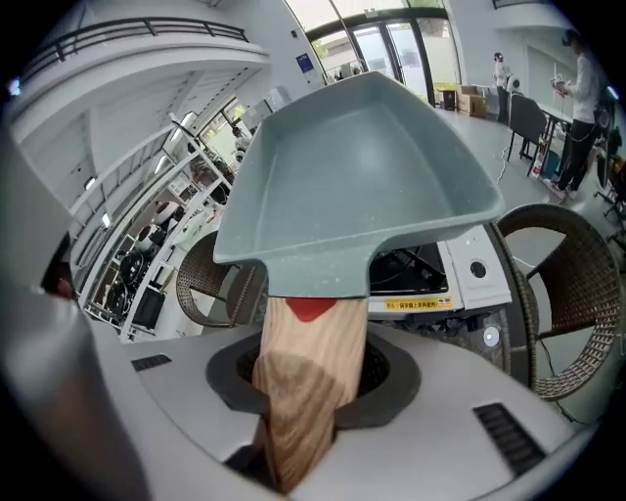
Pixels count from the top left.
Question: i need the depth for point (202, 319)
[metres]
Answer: 0.53 m

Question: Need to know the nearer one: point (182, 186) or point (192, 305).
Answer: point (192, 305)

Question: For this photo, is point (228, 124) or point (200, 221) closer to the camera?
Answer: point (200, 221)

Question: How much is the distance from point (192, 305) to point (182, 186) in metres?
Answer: 7.82 m

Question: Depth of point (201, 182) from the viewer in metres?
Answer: 1.83 m

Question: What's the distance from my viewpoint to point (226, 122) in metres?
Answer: 3.61 m

